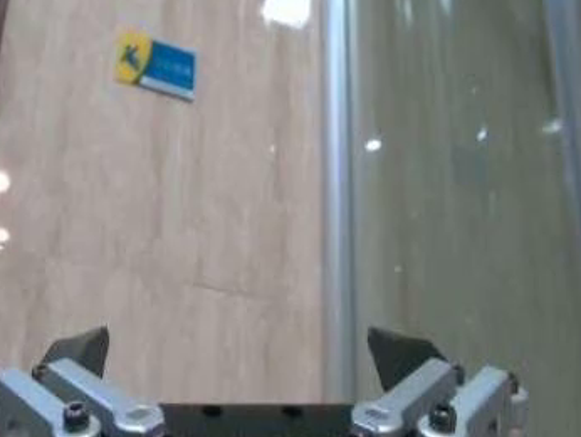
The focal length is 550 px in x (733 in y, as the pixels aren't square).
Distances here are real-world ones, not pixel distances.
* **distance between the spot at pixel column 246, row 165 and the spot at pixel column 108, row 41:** 243mm
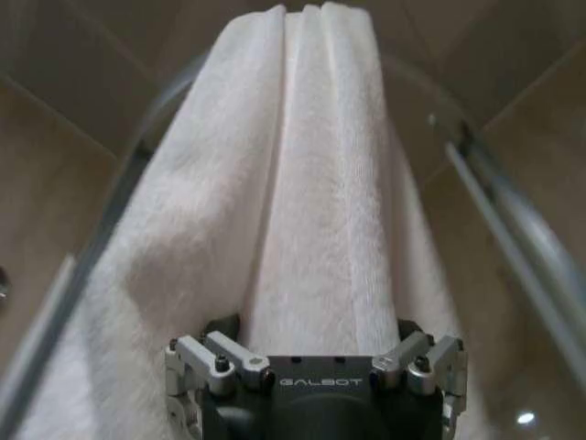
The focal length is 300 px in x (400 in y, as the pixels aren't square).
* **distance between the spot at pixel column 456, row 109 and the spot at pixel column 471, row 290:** 464mm
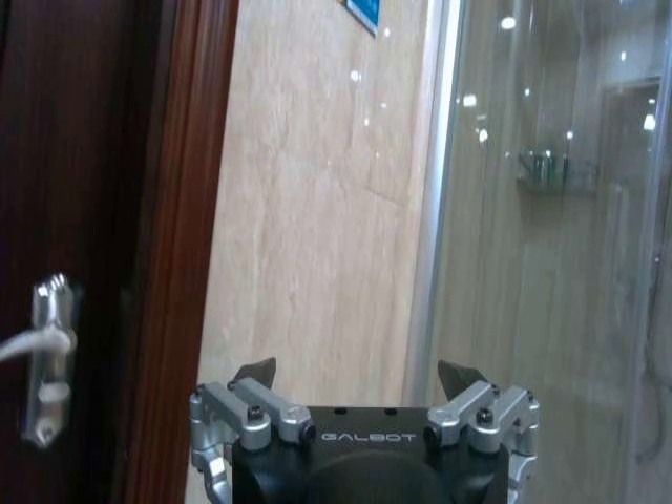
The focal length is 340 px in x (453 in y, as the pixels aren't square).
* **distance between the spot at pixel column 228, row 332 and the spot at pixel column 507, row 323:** 526mm
